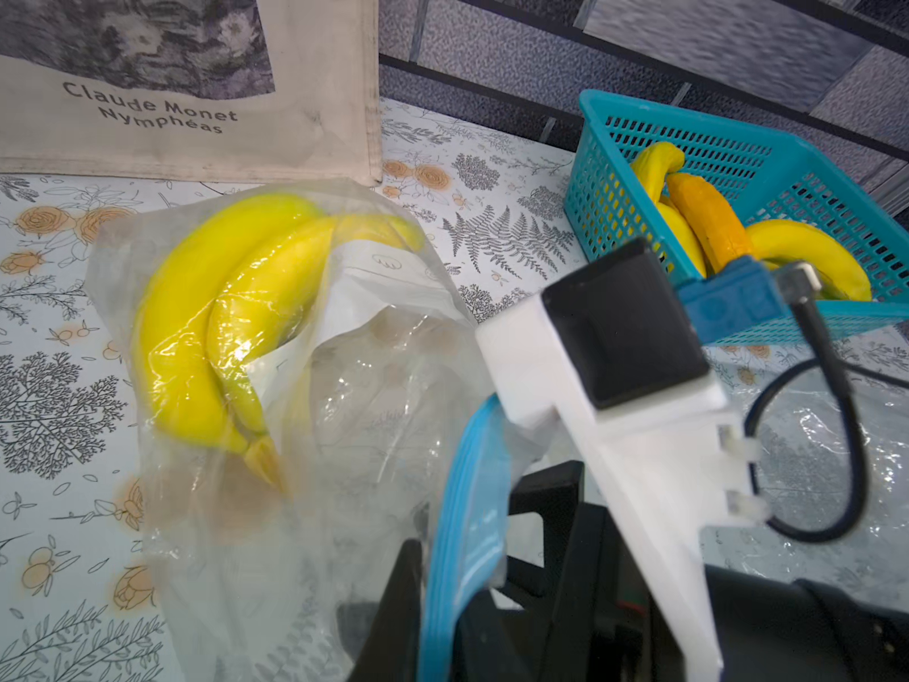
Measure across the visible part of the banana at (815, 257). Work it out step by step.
Real size ~ 12.7 cm
Opposite edges: (752, 225), (870, 286)
Size in pixels = sqrt((870 - 752)**2 + (286 - 225)**2) = 133 px
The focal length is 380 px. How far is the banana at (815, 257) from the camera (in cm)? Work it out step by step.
Depth = focal length * real size / size in pixels = 380 * 12.7 / 133 = 36.3 cm
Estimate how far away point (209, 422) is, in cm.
16.9
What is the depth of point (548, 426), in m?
0.082
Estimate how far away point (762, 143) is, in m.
0.469
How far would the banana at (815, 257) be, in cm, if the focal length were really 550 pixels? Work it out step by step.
Depth = focal length * real size / size in pixels = 550 * 12.7 / 133 = 52.5 cm
